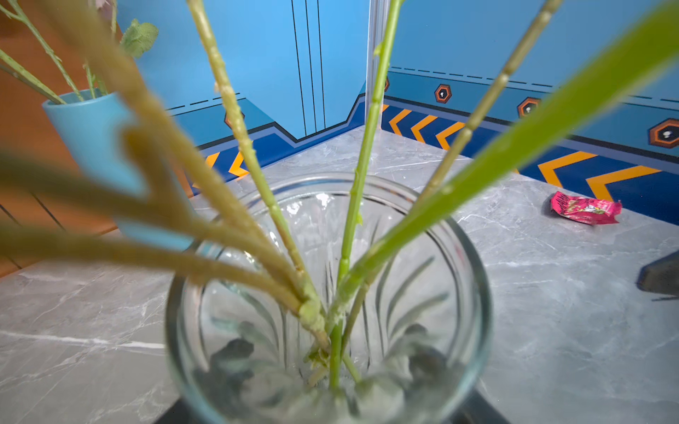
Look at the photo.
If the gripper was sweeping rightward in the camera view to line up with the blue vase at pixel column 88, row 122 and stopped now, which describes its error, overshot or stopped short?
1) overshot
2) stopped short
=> 1)
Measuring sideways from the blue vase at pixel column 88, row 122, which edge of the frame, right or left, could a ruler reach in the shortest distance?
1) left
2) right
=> 1)
